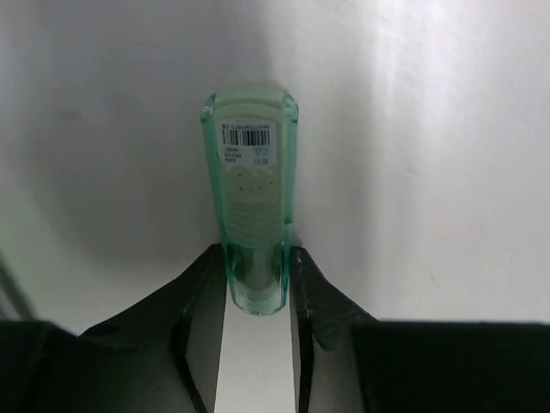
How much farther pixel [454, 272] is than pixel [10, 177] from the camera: 2.5 cm.
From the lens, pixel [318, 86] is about 11.9 cm away.
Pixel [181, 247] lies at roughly 14.9 cm from the camera.
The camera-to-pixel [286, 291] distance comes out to 15.1 cm.
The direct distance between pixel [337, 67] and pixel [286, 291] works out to 8.0 cm.
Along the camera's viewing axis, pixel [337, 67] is 11.7 cm out.
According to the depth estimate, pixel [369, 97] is 12.2 cm from the camera.
